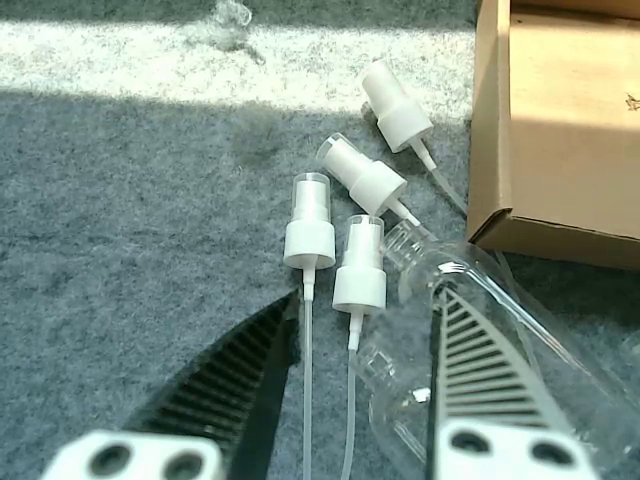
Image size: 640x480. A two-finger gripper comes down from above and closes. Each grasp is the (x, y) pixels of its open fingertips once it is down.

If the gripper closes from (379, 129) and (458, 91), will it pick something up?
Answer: No

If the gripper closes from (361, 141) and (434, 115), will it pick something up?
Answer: Yes

